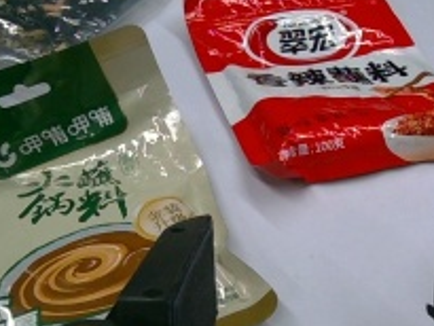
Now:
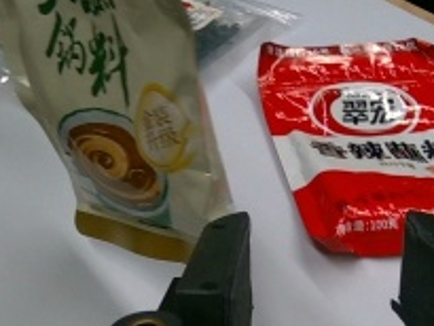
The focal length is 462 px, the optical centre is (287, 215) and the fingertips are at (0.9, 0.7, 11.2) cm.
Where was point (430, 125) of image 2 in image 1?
[373, 47]
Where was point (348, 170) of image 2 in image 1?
[288, 96]
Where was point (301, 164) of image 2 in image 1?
[239, 97]
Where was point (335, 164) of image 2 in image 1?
[274, 92]
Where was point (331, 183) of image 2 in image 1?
[270, 110]
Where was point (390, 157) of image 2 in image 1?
[333, 81]
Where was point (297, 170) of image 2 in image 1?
[235, 104]
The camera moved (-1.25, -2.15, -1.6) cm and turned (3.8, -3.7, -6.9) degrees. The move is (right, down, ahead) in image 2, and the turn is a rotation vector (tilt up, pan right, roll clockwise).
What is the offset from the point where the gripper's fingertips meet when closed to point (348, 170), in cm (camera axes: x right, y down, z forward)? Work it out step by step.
In image 1: (288, 96)
Lens distortion: small
With the camera's turn undone = (288, 96) rotated by (-3.8, 3.7, 6.9) degrees = (330, 131)
Shift in y = 131 - 170 = -39 px
Pixels from centre = 131 - 215 = -84 px
Depth = (focal length · move down - pixels from centre · move ahead) / shift = (462 · (-2.15) - (-84) · (-1.6)) / (-39) = (-993.3 - 134.4) / (-39) = -1127.7 / (-39) = 28.9 cm
Right of the camera = (x - centre x) · depth / focal length = (348 - 287) · 28.9 / 462 = 3.8 cm
Down from the camera = (y - centre y) · depth / focal length = (170 - 215) · 28.9 / 462 = -2.8 cm
From the fingertips = (right, down, depth) - fingertips = (3.8, -2.8, 28.9) - (0.9, 0.7, 11.2) = (2.9, -3.5, 17.7) cm
Would closing now pinch that exact spot? no
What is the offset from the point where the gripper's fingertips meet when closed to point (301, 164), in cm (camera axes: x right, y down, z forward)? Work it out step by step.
In image 1: (239, 97)
Lens distortion: small
With the camera's turn undone = (239, 97) rotated by (-3.8, 3.7, 6.9) degrees = (282, 126)
Shift in y = 126 - 164 = -38 px
Pixels from centre = 126 - 215 = -89 px
Depth = (focal length · move down - pixels from centre · move ahead) / shift = (462 · (-2.15) - (-89) · (-1.6)) / (-38) = (-993.3 - 142.4) / (-38) = -1135.7 / (-38) = 29.9 cm
Right of the camera = (x - centre x) · depth / focal length = (301 - 287) · 29.9 / 462 = 0.9 cm
Down from the camera = (y - centre y) · depth / focal length = (164 - 215) · 29.9 / 462 = -3.3 cm
From the fingertips = (right, down, depth) - fingertips = (0.9, -3.3, 29.9) - (0.9, 0.7, 11.2) = (0.0, -4.0, 18.7) cm
Would closing now pinch that exact spot? no
